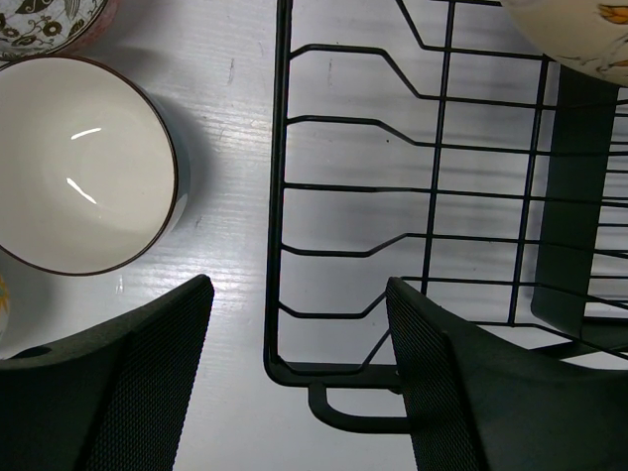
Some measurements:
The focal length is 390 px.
Point (x=532, y=62) lies at roughly 26 centimeters from the camera.
Of point (x=34, y=225) and point (x=159, y=287), the one sitting further away is point (x=159, y=287).
A string stretched from point (x=34, y=225) to point (x=313, y=137) would measure 18 centimeters.
Looking through the camera, point (x=297, y=190) is about 27 centimeters away.
Point (x=313, y=137) has a depth from the camera of 26 centimeters.
A straight line from point (x=532, y=62) to point (x=297, y=190) would be 18 centimeters long.
